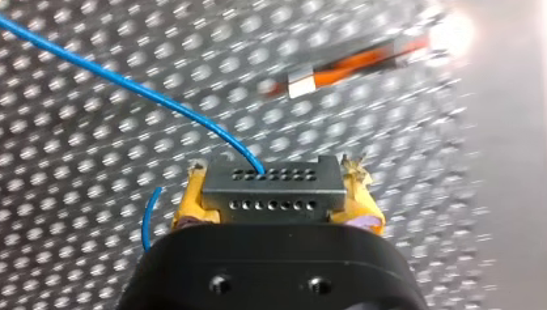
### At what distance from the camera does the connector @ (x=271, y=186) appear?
0.126 meters.

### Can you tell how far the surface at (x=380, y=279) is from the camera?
0.076 meters.

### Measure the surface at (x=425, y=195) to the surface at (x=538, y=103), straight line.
0.089 meters.

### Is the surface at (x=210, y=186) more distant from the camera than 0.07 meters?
Yes.

